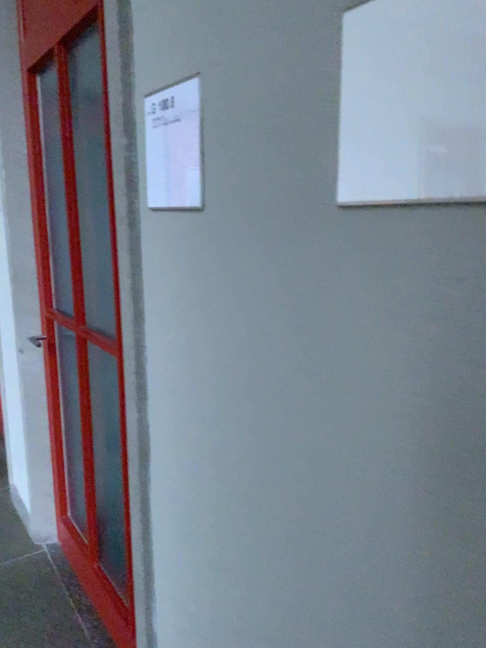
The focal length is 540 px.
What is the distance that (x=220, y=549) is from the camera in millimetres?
995

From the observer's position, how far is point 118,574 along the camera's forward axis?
5.53 feet

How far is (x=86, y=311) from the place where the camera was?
6.63 feet

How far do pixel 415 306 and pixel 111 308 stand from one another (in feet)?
4.89

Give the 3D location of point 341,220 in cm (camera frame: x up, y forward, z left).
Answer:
(12, 64, -12)

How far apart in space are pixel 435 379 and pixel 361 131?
0.28 metres

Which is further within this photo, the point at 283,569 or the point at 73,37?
the point at 73,37

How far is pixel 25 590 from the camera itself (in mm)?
2131

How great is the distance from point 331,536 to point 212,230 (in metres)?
0.50

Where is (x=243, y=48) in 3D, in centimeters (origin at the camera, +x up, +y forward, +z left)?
(38, 77, 0)

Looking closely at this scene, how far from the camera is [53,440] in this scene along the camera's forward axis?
7.48ft

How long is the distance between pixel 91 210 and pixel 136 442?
4.49 feet

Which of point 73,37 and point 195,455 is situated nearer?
point 195,455

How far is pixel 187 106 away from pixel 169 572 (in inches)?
38.0

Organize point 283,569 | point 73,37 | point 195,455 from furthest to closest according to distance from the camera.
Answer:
1. point 73,37
2. point 195,455
3. point 283,569

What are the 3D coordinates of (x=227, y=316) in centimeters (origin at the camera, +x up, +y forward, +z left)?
(0, 88, 2)

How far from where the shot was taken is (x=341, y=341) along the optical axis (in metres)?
0.66

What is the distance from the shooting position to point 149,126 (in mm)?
1059

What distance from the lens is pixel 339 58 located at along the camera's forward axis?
61 cm

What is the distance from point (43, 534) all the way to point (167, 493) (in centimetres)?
170

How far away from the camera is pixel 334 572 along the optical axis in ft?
2.37

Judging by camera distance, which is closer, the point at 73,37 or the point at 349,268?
the point at 349,268

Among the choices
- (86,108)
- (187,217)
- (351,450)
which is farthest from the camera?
(86,108)
